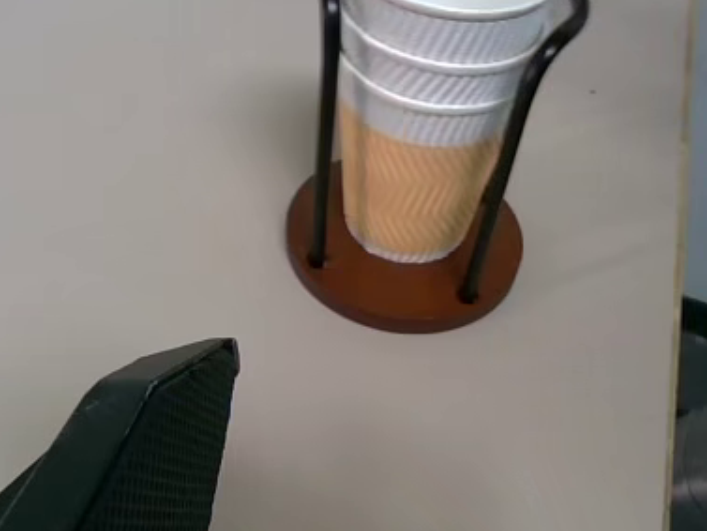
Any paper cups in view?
Yes
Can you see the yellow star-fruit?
No
